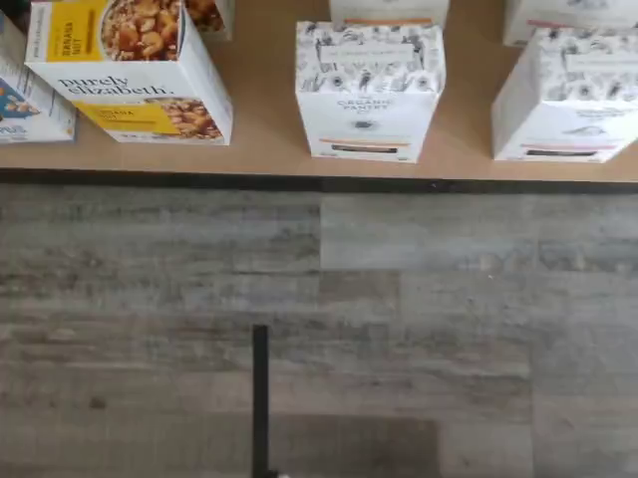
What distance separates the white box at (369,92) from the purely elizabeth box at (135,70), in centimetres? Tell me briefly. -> That's roughly 19.8 cm.
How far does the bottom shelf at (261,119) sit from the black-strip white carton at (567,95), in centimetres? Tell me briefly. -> That's roughly 33.7 cm.
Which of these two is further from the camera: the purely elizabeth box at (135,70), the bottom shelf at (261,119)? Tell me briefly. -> Looks like the bottom shelf.
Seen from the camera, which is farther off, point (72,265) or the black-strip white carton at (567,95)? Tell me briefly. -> Point (72,265) is the more distant one.
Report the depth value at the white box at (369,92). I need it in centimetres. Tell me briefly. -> Close to 50.3 cm.
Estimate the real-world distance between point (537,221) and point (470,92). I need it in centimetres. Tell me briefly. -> I'd say 17.9 cm.
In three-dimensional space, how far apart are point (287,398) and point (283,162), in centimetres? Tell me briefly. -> Best guess: 27.8 cm.
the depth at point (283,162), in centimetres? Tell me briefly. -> Depth: 68.4 cm.
